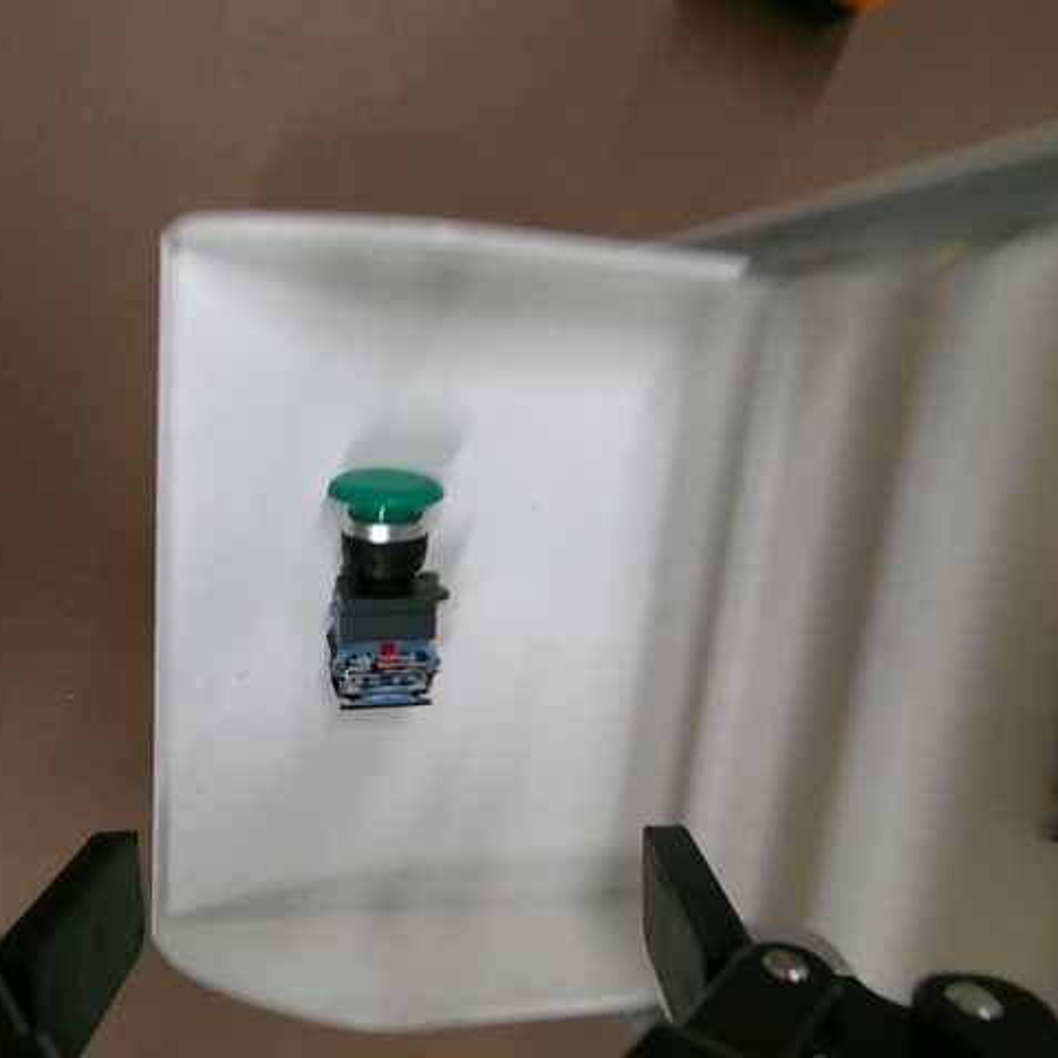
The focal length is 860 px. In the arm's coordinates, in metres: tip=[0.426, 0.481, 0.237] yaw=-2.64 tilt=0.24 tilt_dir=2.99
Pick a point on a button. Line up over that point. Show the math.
Button: at (386, 556)
Spot straight below the gripper: (340, 624)
Gap right in the image ≈ 0.016 m
Gap up in the image ≈ 0.020 m
Image right, in the arm's axes = (cos(yaw), sin(yaw)) = (cos(-2.64), sin(-2.64)) = (-0.877, -0.481)
Image up, in the arm's axes = (-sin(yaw), cos(yaw)) = (0.481, -0.877)
Move = gap right · image right + gap up · image up = 0.016 · (-0.877, -0.481) + 0.020 · (0.481, -0.877) = (-0.004, -0.025) m
Goal = tip + move = (0.426, 0.481) + (-0.004, -0.025) = (0.422, 0.456) m
Length of the move = √((-0.004)² + (-0.025)²) = 0.025 m
Lined up before moving (within 0.02 m)? 0.025 ≥ 0.02, so no
